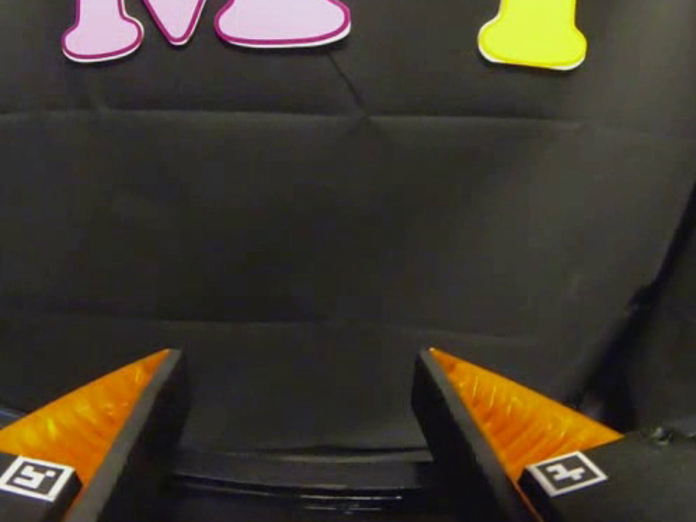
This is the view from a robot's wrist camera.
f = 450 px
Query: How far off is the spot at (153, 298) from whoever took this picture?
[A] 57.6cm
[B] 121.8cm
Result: [A]
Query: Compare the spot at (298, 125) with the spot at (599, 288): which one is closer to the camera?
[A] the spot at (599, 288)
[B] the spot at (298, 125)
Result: [B]
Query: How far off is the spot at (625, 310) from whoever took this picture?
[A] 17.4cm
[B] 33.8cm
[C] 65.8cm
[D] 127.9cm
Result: [C]
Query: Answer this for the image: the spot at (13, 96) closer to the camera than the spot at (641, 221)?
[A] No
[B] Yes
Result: [B]
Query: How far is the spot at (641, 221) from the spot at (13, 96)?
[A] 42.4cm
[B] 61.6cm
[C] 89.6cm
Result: [C]
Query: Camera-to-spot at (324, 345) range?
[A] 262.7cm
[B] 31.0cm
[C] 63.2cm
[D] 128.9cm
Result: [C]
